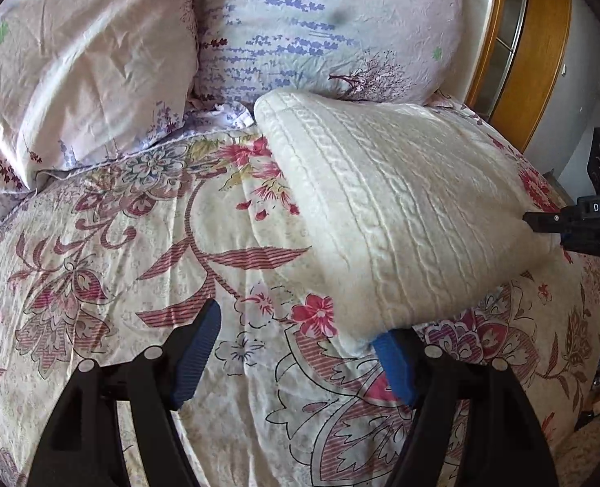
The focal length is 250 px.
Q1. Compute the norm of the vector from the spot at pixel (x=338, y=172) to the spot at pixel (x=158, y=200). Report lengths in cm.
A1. 13.3 cm.

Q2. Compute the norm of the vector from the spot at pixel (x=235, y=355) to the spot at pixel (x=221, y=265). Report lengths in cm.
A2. 5.4 cm.

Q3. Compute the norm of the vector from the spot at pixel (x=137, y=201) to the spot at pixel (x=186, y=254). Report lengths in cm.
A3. 7.4 cm.

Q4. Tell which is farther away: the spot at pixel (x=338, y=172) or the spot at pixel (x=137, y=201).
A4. The spot at pixel (x=137, y=201).

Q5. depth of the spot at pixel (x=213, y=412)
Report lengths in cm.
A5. 9.0 cm.

